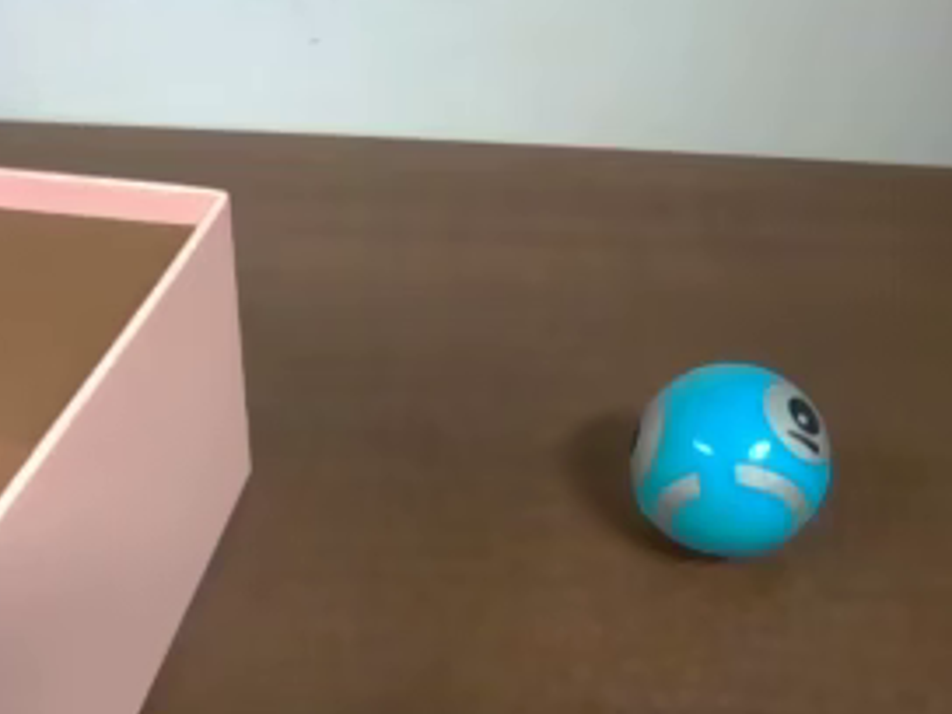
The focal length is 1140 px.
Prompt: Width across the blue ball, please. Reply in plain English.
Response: That'd be about 2.2 inches.

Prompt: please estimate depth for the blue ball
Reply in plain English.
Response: 12.9 inches, roughly.

